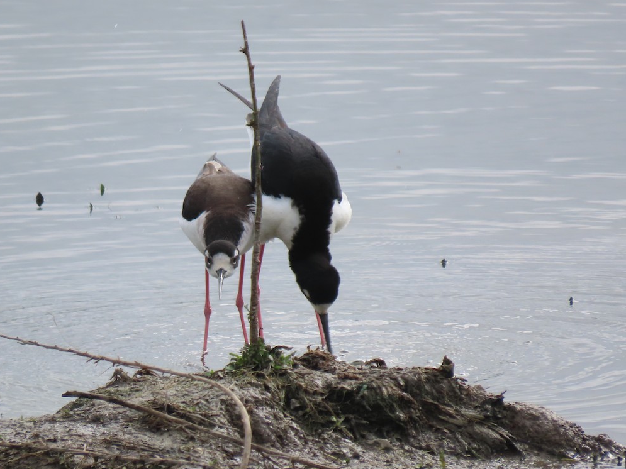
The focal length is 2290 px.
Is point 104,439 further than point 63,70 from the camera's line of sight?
No

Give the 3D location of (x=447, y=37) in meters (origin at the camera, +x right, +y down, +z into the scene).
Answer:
(2.23, -3.27, 38.01)

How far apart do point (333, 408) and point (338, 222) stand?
19.1 ft

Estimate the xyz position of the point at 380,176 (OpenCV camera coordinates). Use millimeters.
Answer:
(700, -600, 23636)

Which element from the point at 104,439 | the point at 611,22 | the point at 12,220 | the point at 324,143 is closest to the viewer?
the point at 104,439

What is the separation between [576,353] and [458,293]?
2637 millimetres

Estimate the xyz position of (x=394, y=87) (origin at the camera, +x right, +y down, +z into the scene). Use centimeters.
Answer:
(113, -204, 3166)

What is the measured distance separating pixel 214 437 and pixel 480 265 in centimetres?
887

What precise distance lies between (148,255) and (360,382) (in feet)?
28.4

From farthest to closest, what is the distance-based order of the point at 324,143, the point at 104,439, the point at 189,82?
the point at 189,82
the point at 324,143
the point at 104,439

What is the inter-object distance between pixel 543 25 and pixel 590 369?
86.1 ft

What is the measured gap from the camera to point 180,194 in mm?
22783

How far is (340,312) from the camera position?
16315mm

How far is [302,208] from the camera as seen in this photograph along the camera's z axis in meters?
15.7

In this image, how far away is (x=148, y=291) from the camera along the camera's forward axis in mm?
17334

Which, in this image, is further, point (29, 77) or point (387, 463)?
point (29, 77)

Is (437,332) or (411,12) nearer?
(437,332)

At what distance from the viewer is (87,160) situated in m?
25.2

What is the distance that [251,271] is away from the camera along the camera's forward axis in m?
11.0

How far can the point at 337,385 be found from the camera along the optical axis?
1061 centimetres

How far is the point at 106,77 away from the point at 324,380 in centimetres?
2273

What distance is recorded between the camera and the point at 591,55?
34.8m

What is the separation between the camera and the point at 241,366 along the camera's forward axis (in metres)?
10.8
